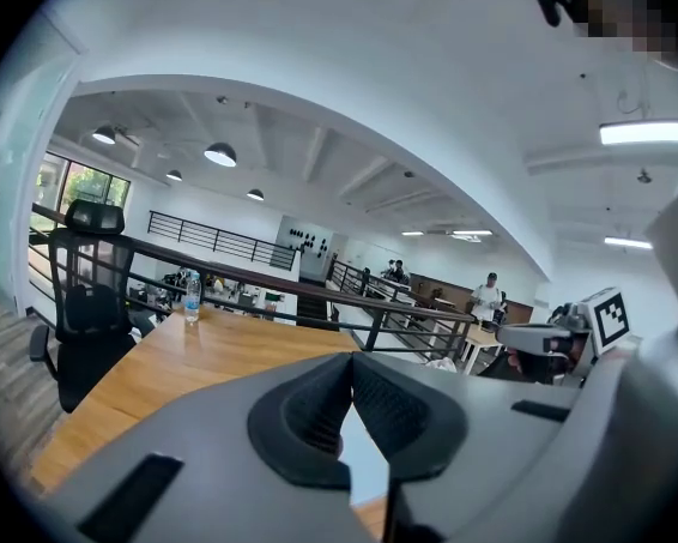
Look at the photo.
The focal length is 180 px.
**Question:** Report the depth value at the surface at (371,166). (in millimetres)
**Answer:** Around 4088 mm.

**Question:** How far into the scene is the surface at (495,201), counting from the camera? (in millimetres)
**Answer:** The surface at (495,201) sits about 1580 mm away.

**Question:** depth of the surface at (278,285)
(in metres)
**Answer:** Depth: 1.109 m.

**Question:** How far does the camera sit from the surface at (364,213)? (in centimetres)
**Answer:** Roughly 710.7 cm from the viewpoint.

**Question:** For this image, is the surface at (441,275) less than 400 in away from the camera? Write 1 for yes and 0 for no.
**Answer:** 1

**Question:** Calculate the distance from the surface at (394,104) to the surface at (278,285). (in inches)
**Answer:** roughly 64.0 in

